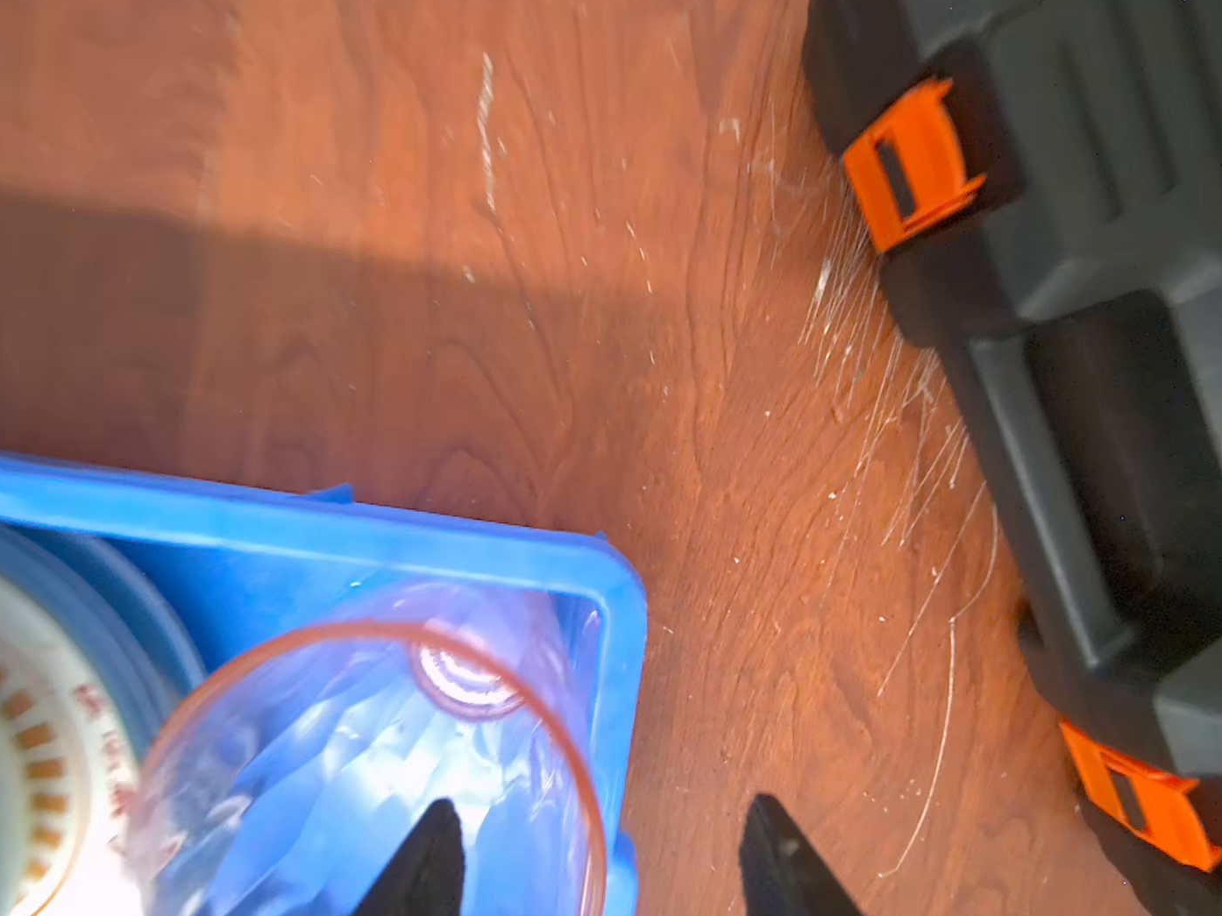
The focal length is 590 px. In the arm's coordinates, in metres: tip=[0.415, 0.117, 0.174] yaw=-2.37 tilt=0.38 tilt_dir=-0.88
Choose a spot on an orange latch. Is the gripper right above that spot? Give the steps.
Orange latch: pixel (908, 173)
Going straight down, the gripper lands at: (589, 684)
Gap right in the picture ≈ 0.103 m
Gap up in the picture ≈ 0.137 m
Picture right, in the arm's axes = (cos(yaw), sin(yaw)) = (cos(-2.37), sin(-2.37)) = (-0.717, -0.697)
Picture up, in the arm's axes = (-sin(yaw), cos(yaw)) = (0.697, -0.717)
Move = gap right × picture right + gap up × picture up = 0.103 × (-0.717, -0.697) + 0.137 × (0.697, -0.717) = (0.022, -0.170) m
Target = tip + move = (0.415, 0.117) + (0.022, -0.170) = (0.437, -0.053) m
Distance to move = √(0.022² + (-0.170)²) = 0.171 m
Lined up (within 0.02 m)? 0.171 ≥ 0.02, so no
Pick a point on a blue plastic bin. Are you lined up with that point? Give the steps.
Blue plastic bin: pixel (223, 535)
Going straight down, the gripper lands at: (589, 684)
Gap right in the picture ≈ -0.089 m
Gap up in the picture ≈ 0.038 m
Picture right, in the arm's axes = (cos(yaw), sin(yaw)) = (cos(-2.37), sin(-2.37)) = (-0.717, -0.697)
Picture up, in the arm's axes = (-sin(yaw), cos(yaw)) = (0.697, -0.717)
Move = gap right × picture right + gap up × picture up = -0.089 × (-0.717, -0.697) + 0.038 × (0.697, -0.717) = (0.090, 0.035) m
Target = tip + move = (0.415, 0.117) + (0.090, 0.035) = (0.505, 0.152) m
Distance to move = √(0.090² + 0.035²) = 0.097 m
Lined up (within 0.02 m)? 0.097 ≥ 0.02, so no
